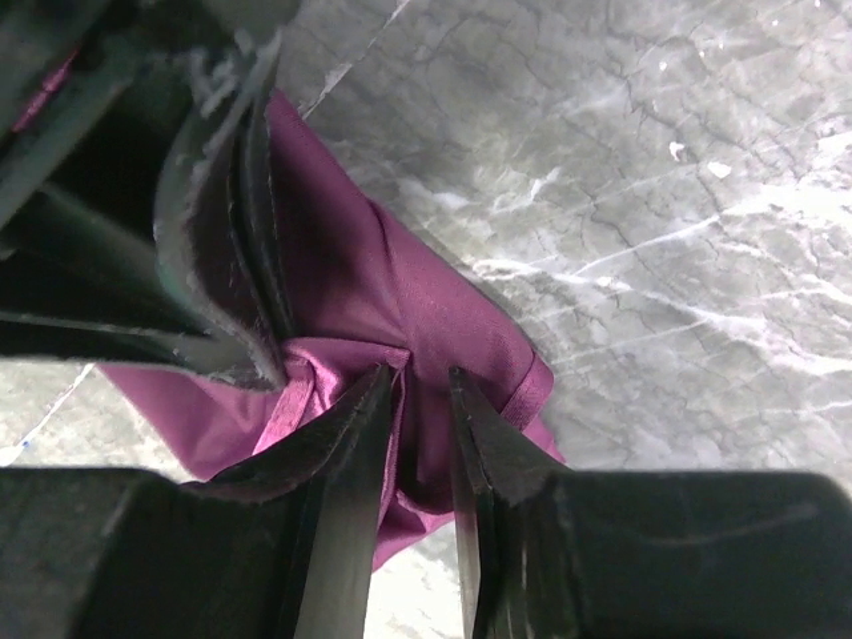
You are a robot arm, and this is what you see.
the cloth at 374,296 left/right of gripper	left
